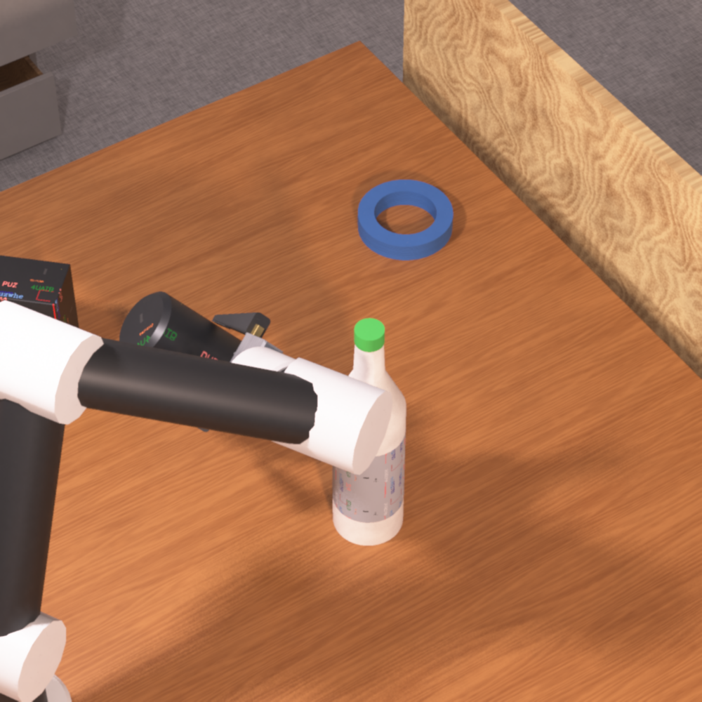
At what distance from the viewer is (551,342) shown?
2.52 metres

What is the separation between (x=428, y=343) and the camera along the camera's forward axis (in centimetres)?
252.0

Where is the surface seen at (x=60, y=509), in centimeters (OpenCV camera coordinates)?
(-31.5, 17.2, 235.8)

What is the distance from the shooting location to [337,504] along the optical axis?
230.2 centimetres

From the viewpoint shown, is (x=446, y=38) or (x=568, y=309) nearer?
(x=568, y=309)

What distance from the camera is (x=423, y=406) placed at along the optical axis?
2.46m

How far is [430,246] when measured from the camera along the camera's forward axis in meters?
2.60

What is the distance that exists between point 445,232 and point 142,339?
1.756ft

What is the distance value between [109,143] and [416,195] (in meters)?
1.50

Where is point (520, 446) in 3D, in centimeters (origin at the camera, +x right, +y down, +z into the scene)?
(18.9, 10.6, 241.7)

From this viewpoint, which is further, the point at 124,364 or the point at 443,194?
the point at 443,194

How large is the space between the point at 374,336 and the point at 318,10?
7.497 ft

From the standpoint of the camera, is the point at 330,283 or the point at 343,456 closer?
the point at 343,456

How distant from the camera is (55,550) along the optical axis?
232.1 cm

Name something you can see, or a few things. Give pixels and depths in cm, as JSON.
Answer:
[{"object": "bottle", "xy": [382, 484], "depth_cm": 225.1}]

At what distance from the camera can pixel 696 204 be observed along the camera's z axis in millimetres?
2489

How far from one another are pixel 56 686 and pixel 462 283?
729 mm

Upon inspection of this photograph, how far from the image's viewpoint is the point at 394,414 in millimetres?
2190
